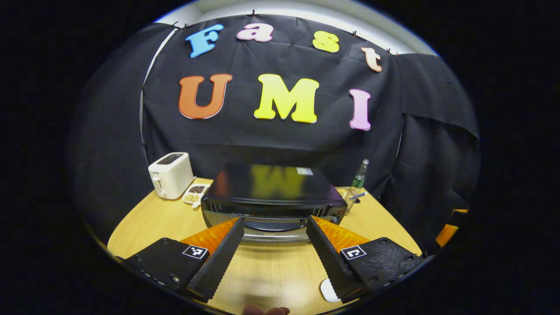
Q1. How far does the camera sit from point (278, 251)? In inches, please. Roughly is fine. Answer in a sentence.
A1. Point (278, 251) has a depth from the camera of 11 in.

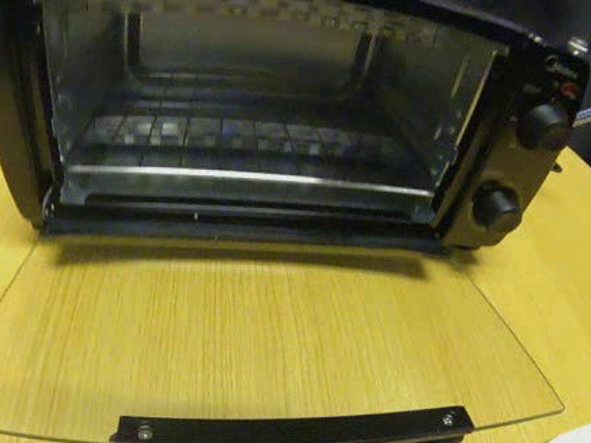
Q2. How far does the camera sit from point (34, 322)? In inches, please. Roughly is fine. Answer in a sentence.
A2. Point (34, 322) has a depth from the camera of 8 in.

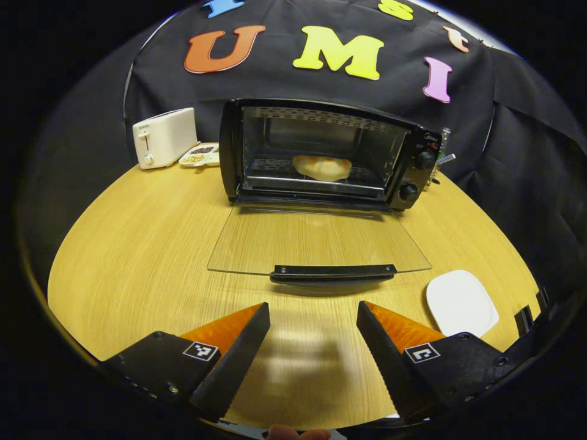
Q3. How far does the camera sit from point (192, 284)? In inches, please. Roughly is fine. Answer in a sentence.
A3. Point (192, 284) has a depth from the camera of 7 in.

